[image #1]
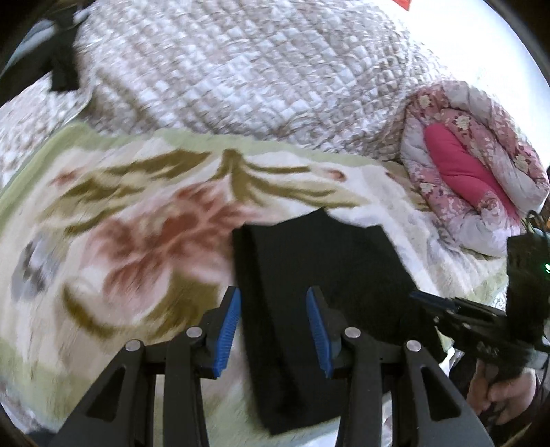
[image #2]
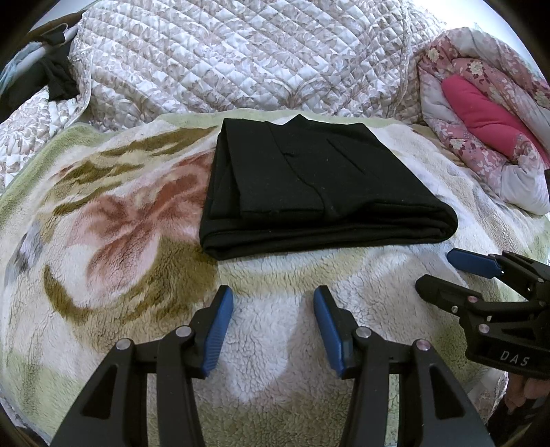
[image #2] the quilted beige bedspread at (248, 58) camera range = 31.5 cm
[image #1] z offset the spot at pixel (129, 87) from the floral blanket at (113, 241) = 8.2 cm
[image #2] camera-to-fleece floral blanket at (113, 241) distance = 15.1 cm
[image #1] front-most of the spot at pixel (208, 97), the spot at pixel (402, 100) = The spot at pixel (208, 97)
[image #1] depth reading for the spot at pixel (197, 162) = 32.3 cm
